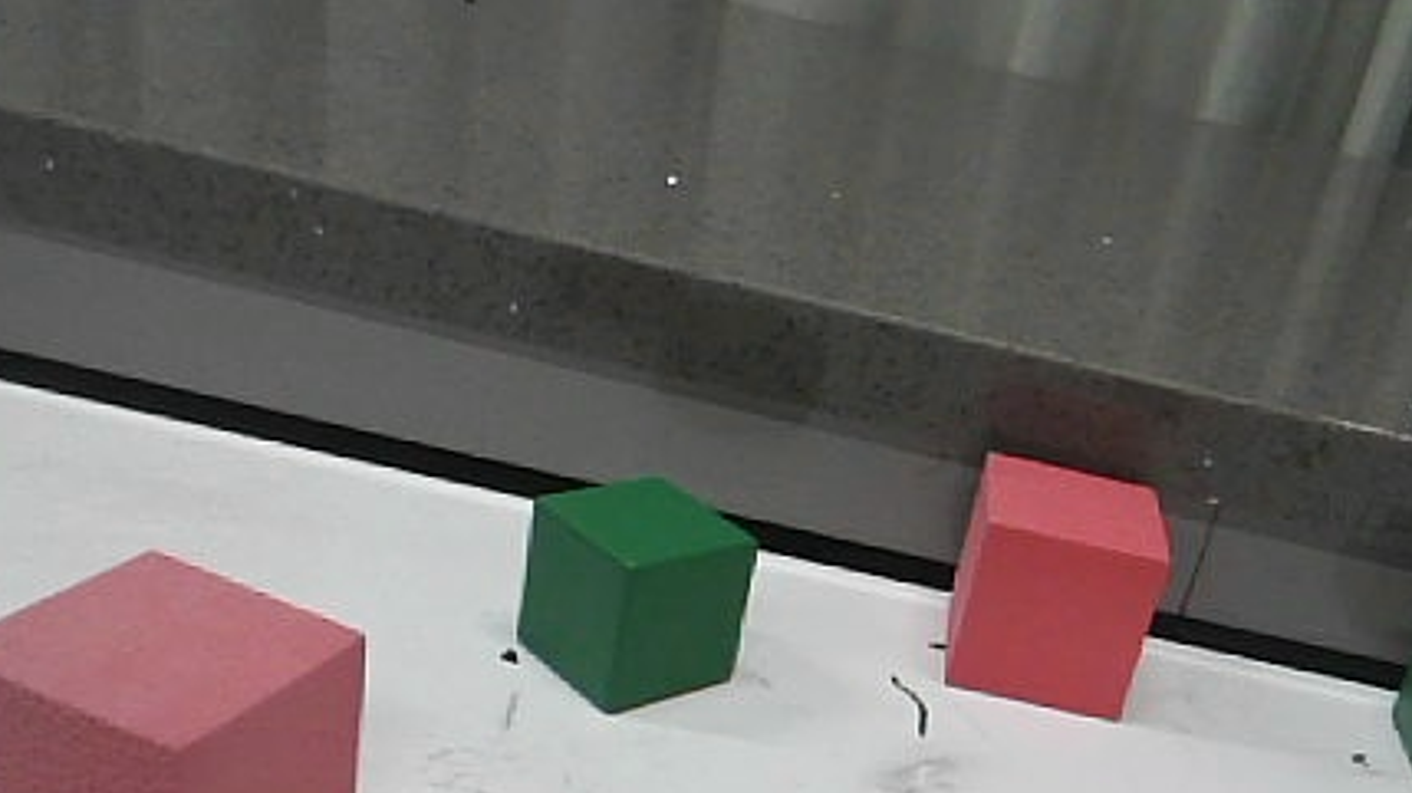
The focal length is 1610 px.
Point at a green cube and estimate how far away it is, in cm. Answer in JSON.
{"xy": [633, 587], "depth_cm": 44.6}
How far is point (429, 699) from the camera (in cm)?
45.1
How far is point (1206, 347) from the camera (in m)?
0.593
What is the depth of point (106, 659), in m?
0.332
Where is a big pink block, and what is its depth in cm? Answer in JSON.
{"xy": [153, 728], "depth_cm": 31.6}
